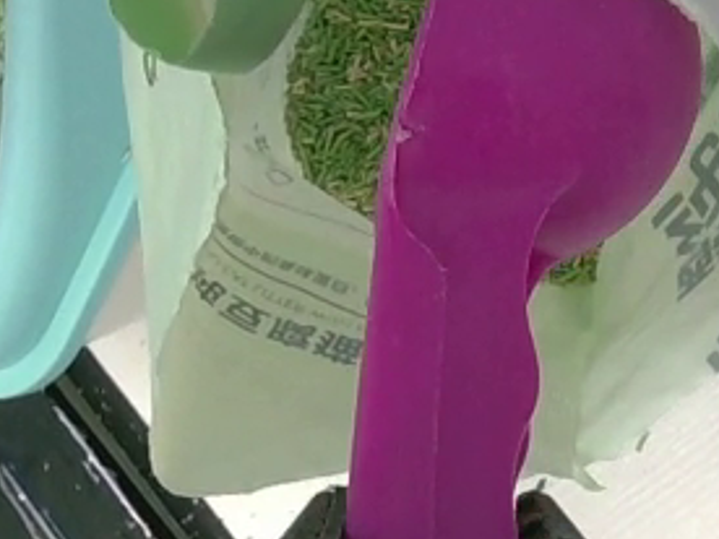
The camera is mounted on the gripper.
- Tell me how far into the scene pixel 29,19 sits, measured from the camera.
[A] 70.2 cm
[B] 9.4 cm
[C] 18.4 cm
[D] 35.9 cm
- [D] 35.9 cm
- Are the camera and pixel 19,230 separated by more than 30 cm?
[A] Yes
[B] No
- [A] Yes
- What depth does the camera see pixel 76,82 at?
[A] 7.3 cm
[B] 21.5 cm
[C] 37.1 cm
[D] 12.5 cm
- [C] 37.1 cm
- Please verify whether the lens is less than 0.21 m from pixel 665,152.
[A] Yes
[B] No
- [A] Yes
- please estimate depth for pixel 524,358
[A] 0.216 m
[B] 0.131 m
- [B] 0.131 m
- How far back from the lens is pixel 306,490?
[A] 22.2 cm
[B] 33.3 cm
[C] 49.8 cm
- [C] 49.8 cm
